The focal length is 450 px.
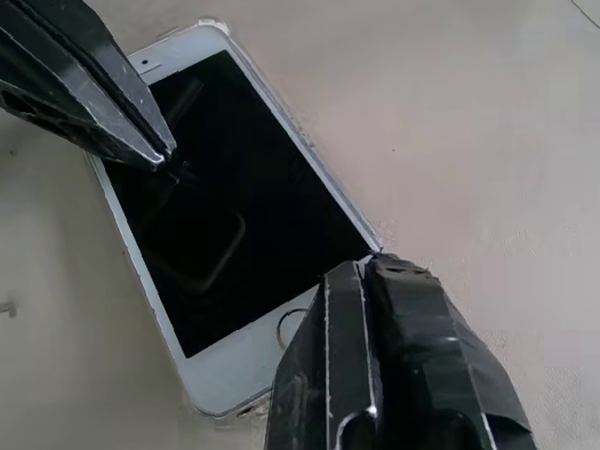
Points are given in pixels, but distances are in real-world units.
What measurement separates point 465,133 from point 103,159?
100 millimetres

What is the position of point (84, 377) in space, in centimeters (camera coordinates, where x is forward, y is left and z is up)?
(10.9, 5.2, -3.7)

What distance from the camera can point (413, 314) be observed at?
0.221 ft

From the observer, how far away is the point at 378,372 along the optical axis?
62 millimetres

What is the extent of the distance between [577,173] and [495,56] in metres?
0.044

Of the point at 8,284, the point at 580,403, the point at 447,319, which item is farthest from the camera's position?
the point at 8,284

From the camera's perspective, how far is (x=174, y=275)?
0.112 m

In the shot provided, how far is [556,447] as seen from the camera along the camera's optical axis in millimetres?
89

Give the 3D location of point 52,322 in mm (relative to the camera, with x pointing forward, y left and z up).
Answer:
(117, 64, -25)

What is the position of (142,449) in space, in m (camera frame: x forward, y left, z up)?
(0.099, 0.035, -0.050)

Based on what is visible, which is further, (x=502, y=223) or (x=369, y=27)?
(x=369, y=27)

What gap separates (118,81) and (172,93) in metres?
0.024

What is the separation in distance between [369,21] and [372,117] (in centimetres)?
3.9

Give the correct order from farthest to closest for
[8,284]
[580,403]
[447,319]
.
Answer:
1. [8,284]
2. [580,403]
3. [447,319]

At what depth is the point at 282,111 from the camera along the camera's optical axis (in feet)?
0.437

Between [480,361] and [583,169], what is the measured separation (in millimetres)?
82

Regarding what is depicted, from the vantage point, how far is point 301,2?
0.153 m

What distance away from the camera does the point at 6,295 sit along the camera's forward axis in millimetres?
122

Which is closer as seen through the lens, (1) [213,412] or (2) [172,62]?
(1) [213,412]

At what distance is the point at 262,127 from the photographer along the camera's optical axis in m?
0.130

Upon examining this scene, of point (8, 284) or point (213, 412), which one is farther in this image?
point (8, 284)

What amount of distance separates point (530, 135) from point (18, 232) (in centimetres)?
14.5

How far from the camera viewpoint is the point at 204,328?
0.105 m
